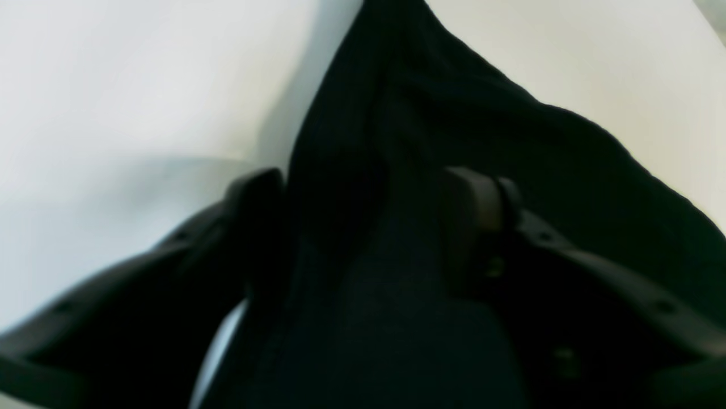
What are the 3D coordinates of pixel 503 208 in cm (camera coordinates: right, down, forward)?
(3.5, 0.0, 8.1)

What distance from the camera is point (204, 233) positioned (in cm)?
7.6

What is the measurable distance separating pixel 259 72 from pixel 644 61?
26.3 centimetres

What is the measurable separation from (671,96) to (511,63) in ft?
0.49

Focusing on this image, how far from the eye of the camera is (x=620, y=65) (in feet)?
0.68

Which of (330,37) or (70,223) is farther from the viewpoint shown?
(330,37)

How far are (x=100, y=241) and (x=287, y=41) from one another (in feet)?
0.33

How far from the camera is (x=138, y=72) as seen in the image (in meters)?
0.11

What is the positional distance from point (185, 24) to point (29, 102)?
0.188 ft

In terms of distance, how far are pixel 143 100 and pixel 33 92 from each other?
31 millimetres

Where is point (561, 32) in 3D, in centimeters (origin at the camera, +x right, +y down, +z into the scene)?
(12.1, -11.0, 19.1)

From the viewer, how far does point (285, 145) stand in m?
0.12

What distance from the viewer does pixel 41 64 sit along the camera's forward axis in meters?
0.10

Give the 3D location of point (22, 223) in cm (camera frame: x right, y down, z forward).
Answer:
(-10.7, 0.5, 9.3)

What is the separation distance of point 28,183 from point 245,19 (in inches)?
3.73

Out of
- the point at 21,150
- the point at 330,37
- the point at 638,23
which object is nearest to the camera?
the point at 21,150

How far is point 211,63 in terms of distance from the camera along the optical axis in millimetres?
119

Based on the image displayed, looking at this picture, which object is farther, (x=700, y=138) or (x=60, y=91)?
(x=700, y=138)

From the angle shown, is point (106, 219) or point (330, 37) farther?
point (330, 37)

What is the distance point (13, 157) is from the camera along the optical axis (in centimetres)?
9.4

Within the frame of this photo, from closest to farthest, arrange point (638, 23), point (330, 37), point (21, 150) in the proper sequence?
point (21, 150), point (330, 37), point (638, 23)

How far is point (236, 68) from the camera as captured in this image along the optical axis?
121 millimetres

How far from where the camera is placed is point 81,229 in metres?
0.10
